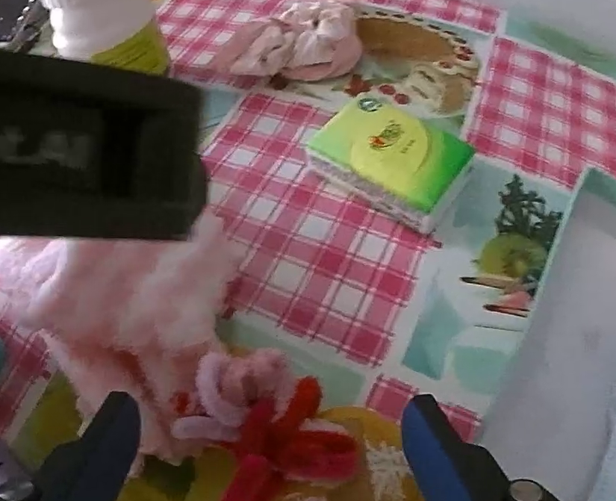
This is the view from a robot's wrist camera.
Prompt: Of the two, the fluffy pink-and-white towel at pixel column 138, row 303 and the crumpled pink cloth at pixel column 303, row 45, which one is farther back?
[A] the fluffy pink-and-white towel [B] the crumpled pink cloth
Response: B

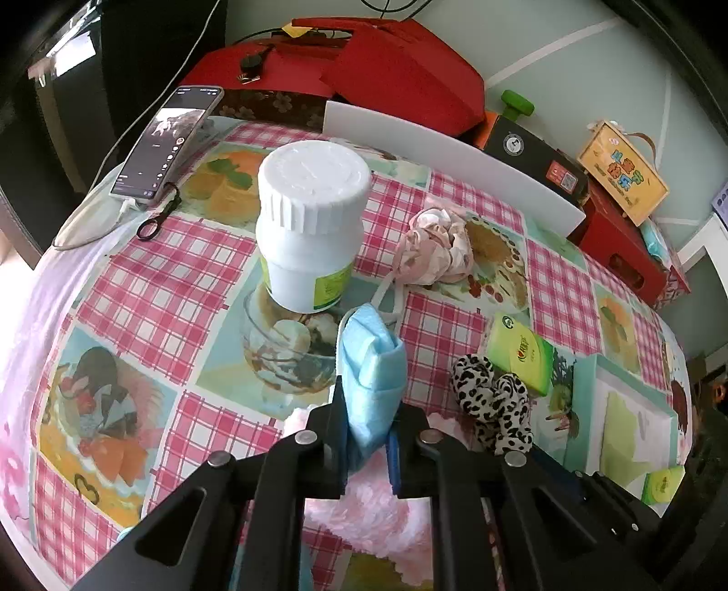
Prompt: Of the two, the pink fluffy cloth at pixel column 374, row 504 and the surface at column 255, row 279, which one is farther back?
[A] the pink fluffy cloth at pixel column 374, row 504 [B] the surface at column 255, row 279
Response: B

